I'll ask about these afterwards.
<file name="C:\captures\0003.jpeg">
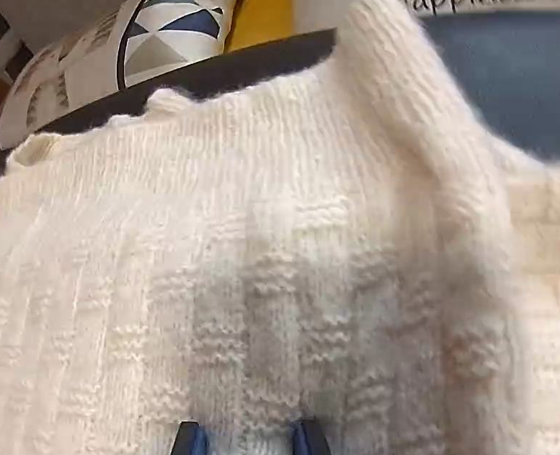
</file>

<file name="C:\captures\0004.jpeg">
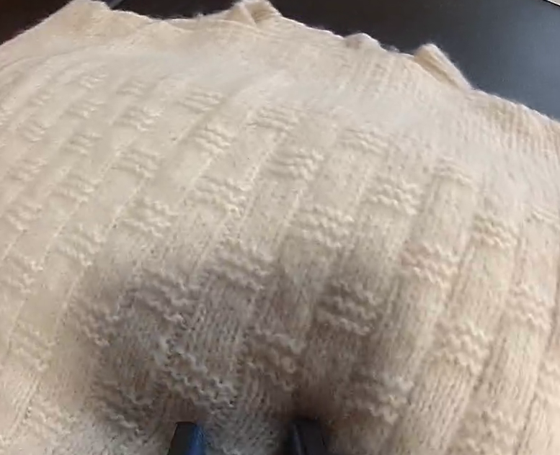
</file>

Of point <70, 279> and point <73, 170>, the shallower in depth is point <70, 279>.
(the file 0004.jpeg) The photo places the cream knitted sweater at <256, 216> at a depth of 144 millimetres.
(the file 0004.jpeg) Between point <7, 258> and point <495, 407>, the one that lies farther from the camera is point <7, 258>.
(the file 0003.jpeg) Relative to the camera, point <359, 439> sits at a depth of 104 millimetres.
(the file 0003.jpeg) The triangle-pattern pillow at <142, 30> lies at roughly 564 millimetres from the camera.
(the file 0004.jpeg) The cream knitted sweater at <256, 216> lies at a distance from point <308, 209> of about 17 millimetres.
